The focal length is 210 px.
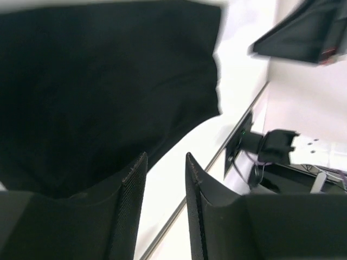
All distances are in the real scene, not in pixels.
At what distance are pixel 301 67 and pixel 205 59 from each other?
0.540 metres

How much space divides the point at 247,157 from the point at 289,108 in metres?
0.239

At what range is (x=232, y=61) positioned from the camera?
1.433 ft

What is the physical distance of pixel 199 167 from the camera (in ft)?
0.371

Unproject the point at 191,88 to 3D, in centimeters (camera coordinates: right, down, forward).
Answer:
(2.6, -6.1, 30.1)

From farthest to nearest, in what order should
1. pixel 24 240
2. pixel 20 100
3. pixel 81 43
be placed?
pixel 81 43 > pixel 20 100 > pixel 24 240

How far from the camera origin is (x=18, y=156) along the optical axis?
5.70 inches

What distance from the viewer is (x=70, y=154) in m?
0.175

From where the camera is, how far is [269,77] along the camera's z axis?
75.9 cm

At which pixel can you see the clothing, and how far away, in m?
[97,81], 0.179 m

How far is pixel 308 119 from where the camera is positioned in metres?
0.767

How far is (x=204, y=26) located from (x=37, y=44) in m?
0.213

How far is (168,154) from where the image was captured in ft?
1.080

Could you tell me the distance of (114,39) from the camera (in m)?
0.183

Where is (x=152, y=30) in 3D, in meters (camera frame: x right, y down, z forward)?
(-0.021, -0.104, 0.217)

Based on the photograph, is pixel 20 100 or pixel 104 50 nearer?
pixel 20 100

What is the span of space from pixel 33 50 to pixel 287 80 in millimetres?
777

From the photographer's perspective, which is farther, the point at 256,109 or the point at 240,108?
the point at 256,109
